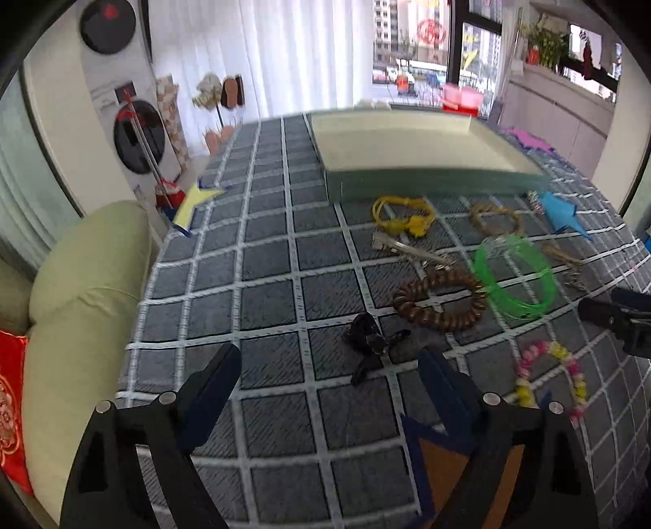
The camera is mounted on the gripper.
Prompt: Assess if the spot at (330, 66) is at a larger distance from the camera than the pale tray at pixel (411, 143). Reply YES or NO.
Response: YES

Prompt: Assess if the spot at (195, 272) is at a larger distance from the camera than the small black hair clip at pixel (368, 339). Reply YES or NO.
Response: YES

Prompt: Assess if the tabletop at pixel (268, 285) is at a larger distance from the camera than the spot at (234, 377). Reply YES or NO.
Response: YES

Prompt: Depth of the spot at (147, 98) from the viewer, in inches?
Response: 37.5 in

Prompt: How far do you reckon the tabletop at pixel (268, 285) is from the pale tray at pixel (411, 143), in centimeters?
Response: 28.1 cm

